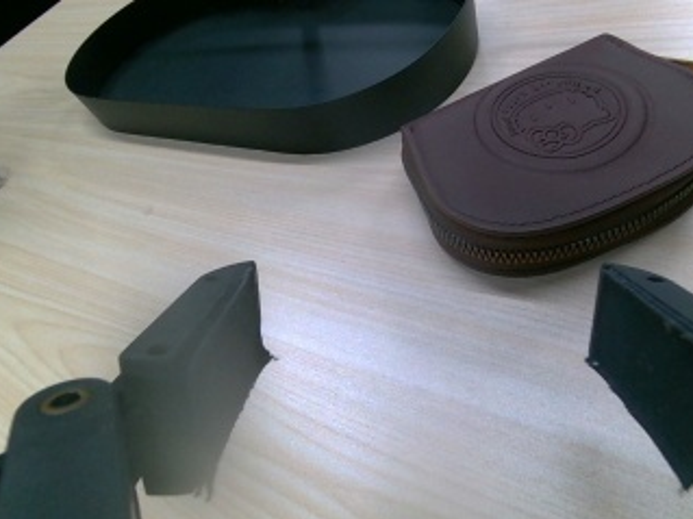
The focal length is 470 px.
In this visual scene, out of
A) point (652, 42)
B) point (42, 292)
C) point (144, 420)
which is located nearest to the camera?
point (144, 420)

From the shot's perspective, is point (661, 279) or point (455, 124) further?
point (455, 124)

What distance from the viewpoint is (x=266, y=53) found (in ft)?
1.059

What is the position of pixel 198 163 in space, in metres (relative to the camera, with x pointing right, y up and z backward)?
(-0.083, 0.054, -0.275)

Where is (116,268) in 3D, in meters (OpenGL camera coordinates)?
(-0.114, -0.004, -0.243)

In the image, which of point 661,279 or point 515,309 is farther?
point 515,309

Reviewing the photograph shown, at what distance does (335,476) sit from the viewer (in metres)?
0.147

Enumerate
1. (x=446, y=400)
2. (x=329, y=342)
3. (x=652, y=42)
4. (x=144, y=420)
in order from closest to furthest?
(x=144, y=420) → (x=446, y=400) → (x=329, y=342) → (x=652, y=42)

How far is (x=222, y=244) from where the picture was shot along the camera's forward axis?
8.95 inches

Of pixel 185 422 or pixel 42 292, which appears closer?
pixel 185 422

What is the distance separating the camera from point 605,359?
89 millimetres

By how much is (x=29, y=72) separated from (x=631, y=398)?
1.788ft

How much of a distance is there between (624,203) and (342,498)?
0.414ft

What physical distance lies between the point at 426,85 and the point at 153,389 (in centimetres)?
19.8

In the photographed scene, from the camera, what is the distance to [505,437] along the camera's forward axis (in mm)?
137

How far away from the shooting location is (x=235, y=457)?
162 millimetres

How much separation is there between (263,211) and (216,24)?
0.227 m

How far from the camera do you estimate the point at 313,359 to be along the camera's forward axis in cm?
17.4

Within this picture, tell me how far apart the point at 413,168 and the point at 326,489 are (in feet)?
0.383

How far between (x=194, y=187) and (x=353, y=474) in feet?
0.582

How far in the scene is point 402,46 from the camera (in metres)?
0.273

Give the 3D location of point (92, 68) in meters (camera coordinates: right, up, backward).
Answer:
(-0.189, 0.143, -0.367)

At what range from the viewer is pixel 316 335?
18.0 cm
